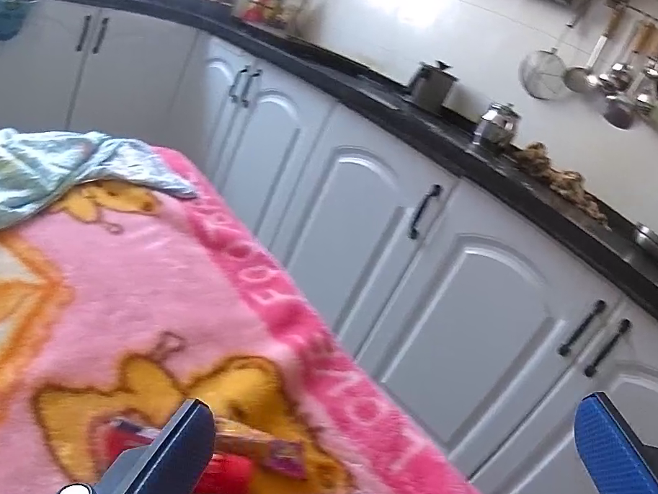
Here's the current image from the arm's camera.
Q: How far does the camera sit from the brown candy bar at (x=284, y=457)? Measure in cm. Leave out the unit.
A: 27.9
